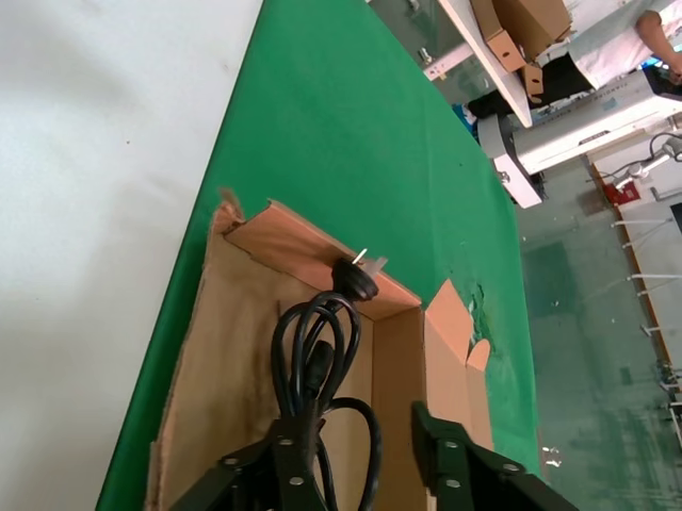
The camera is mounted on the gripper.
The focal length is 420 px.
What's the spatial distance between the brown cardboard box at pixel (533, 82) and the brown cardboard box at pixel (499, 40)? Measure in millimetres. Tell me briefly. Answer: approx 246 millimetres
